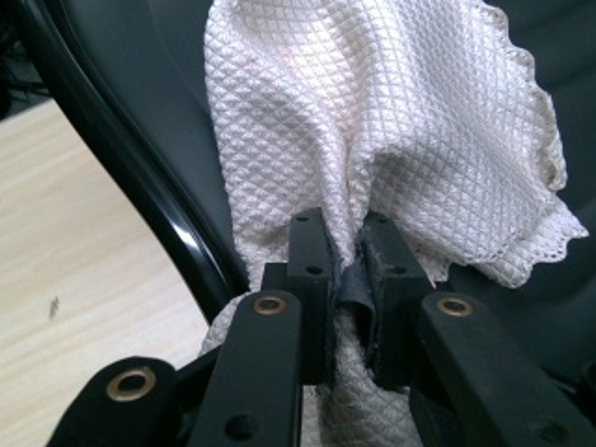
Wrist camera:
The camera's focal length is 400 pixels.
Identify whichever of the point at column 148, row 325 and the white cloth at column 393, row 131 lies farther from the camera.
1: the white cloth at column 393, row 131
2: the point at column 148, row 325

2

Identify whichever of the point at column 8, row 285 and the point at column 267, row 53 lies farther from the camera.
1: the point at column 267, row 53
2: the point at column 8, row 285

2

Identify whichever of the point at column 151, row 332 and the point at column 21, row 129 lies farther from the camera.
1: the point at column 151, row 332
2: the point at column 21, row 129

2

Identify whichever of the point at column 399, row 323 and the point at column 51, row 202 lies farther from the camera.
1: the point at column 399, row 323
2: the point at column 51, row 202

2

